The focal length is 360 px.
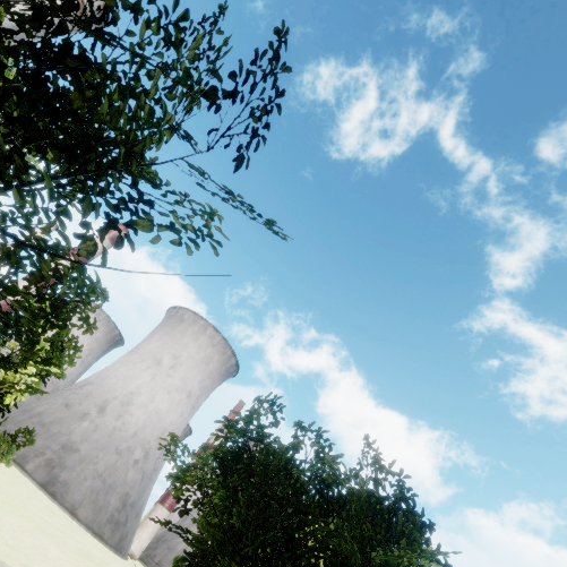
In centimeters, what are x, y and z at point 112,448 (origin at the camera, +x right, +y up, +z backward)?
(-3119, -3019, -6238)

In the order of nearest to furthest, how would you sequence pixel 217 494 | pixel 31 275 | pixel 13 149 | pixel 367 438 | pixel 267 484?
pixel 13 149
pixel 31 275
pixel 267 484
pixel 217 494
pixel 367 438

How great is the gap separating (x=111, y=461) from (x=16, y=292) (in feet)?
231

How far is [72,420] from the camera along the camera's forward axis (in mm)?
62101

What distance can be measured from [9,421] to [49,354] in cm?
6859

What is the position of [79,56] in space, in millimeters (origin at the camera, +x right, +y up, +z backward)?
(-1708, 1874, -3073)

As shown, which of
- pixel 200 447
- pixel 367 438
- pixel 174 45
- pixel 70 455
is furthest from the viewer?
pixel 70 455

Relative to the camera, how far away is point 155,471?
231ft

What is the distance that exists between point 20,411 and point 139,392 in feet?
68.4

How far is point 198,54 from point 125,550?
80.7 m

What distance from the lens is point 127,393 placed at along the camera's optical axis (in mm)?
70109

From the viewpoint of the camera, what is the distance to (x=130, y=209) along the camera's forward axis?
16.5 ft

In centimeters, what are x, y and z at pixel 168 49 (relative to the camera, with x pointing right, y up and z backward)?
(-168, 333, -537)

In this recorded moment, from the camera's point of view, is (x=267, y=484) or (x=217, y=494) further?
(x=217, y=494)

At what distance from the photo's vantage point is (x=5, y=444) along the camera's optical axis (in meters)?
9.14

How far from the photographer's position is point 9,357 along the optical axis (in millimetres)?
9658

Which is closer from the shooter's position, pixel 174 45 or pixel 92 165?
pixel 174 45

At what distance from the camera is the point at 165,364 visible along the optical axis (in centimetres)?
7718

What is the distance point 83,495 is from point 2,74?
7071 centimetres

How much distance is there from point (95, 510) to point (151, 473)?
536 inches

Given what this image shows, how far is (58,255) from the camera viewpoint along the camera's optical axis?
3474 millimetres

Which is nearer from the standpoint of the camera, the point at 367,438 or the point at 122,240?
the point at 122,240

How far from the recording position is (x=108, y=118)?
3.60 meters
